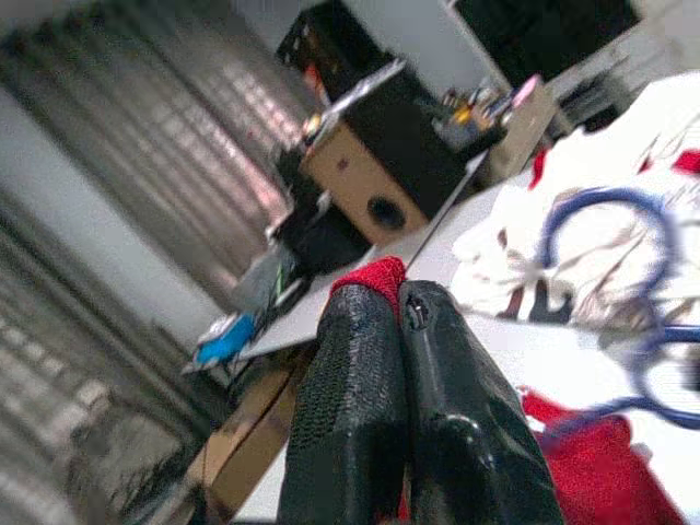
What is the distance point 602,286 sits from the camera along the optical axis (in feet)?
1.257

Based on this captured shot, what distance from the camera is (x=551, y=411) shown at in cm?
36.9

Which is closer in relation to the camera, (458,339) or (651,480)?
(458,339)

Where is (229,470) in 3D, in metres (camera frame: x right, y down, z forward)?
(-0.344, 0.577, 1.225)

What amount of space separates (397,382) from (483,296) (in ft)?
1.816

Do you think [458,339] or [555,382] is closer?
[458,339]

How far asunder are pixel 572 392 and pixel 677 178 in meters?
0.215

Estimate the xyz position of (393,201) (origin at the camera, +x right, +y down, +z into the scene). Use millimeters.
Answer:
(97, -148, 1068)

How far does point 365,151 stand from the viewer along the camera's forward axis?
3.314ft

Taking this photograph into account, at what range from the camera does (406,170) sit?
1045mm

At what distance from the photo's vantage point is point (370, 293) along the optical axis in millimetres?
80

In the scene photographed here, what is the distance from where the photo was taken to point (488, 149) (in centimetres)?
118.5

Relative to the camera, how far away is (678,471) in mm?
271

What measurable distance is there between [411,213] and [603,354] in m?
0.700

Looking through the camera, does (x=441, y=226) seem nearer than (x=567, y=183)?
No

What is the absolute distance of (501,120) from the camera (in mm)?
1307

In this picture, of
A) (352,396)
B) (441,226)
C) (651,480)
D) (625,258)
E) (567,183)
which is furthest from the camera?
(441,226)

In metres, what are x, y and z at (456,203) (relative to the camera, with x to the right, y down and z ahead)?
(0.254, -0.145, 1.085)

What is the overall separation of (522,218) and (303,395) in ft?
1.727

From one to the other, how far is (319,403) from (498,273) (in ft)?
1.827

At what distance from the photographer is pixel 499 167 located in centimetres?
119.9

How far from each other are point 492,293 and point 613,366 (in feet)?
0.707

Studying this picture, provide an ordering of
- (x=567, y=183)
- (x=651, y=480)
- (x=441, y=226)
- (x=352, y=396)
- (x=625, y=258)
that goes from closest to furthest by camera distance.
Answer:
(x=352, y=396)
(x=651, y=480)
(x=625, y=258)
(x=567, y=183)
(x=441, y=226)
